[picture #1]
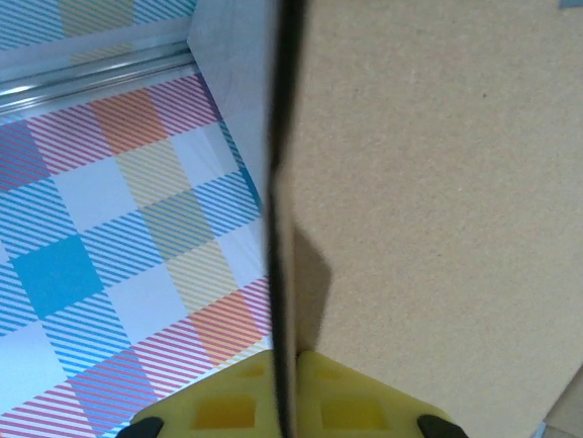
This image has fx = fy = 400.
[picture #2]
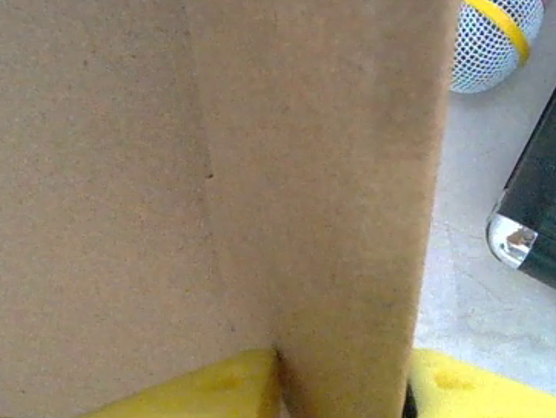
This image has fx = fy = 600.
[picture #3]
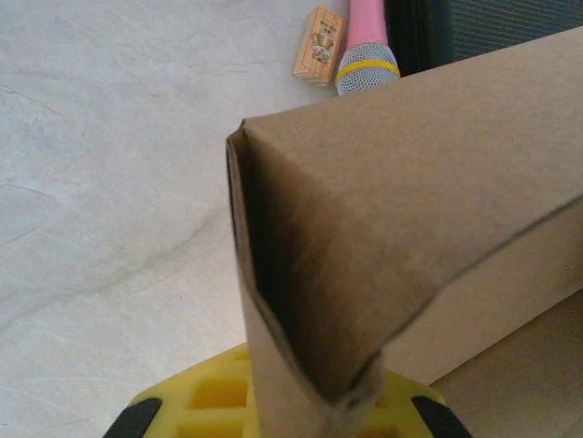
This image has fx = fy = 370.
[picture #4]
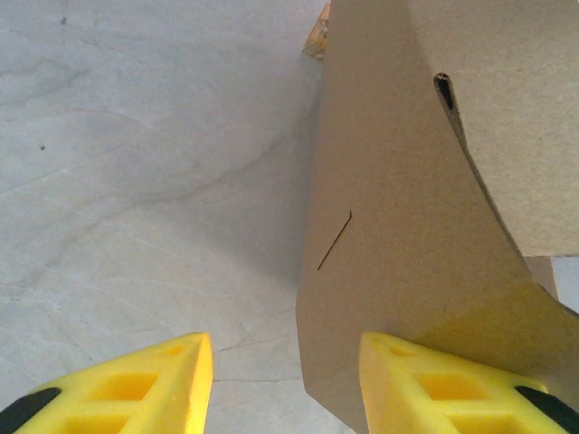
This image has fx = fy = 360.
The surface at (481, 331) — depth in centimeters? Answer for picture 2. That's 26.7 cm.
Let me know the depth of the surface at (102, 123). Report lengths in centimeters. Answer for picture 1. 58.2 cm from the camera.
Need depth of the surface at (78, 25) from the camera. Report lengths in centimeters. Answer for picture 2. Looks like 8.8 cm.
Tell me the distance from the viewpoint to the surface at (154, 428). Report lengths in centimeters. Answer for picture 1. The depth is 6.0 cm.
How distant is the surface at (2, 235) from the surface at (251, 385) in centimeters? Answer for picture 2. Somewhere around 6.3 cm.
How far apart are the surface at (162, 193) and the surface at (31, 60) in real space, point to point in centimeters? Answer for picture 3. My estimate is 11.7 cm.
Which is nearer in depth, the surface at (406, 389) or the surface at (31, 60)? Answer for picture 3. Closer: the surface at (406, 389)
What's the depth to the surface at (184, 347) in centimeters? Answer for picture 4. Close to 8.0 cm.
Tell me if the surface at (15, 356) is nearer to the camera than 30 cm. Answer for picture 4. yep
